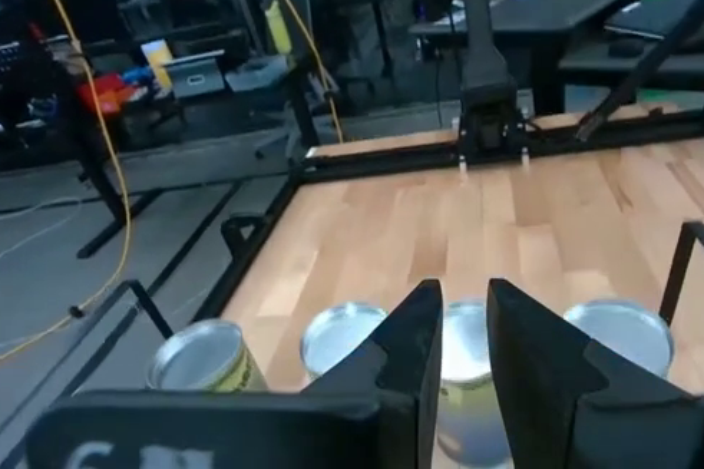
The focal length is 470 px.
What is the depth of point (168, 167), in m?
3.62
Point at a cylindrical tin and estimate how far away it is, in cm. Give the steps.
Position in the image: (202, 360)
Opposite edges: (154, 356), (251, 356)
Span in the image = 251 − 154 = 97 px
Actual span ≈ 7.1 cm
Depth = focal length × actual span ÷ span in the image = 470 × 7.1 ÷ 97 = 34.4 cm
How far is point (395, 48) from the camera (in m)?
3.68
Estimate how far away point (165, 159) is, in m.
3.77
